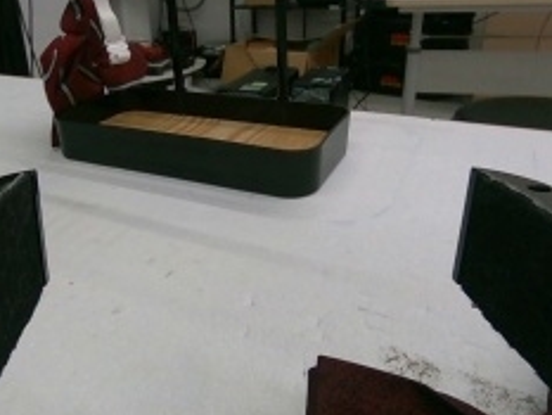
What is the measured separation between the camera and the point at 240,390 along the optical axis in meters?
0.18

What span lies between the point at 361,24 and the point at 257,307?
2704 mm

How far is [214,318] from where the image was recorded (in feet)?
0.68

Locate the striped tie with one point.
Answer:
[79, 48]

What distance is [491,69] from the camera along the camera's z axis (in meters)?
1.81

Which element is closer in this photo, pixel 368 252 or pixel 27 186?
pixel 27 186

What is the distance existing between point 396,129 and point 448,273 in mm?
198

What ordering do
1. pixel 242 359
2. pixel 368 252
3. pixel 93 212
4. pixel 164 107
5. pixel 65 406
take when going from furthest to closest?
1. pixel 164 107
2. pixel 93 212
3. pixel 368 252
4. pixel 242 359
5. pixel 65 406

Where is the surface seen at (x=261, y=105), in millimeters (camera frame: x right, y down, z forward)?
(-12, -77, 391)

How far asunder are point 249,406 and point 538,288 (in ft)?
0.36

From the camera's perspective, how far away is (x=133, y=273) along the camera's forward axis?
0.764 ft

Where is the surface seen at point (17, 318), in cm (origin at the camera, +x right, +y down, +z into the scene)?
(-4.4, 1.9, 8.3)

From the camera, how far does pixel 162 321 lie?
8.03 inches

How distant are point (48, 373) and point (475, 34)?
253.5 cm

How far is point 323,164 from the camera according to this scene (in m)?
0.31

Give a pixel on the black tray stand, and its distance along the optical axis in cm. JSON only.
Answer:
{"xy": [204, 145], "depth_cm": 30.9}

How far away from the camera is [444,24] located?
2.46 m

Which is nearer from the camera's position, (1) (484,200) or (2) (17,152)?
(1) (484,200)

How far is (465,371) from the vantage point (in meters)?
0.19
